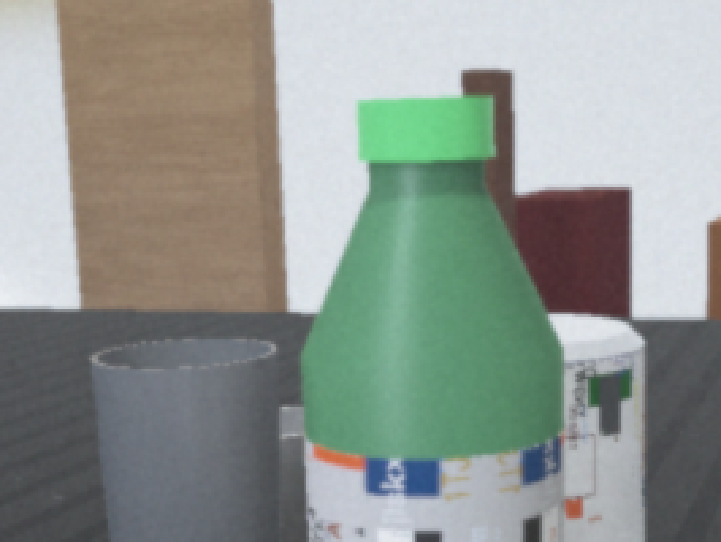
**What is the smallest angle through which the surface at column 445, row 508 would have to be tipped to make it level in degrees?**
90 deg

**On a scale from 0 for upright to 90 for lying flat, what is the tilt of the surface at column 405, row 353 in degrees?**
25 deg

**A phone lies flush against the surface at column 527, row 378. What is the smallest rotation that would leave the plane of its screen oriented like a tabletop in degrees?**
89 deg

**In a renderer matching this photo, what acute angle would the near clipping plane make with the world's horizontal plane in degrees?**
84 deg

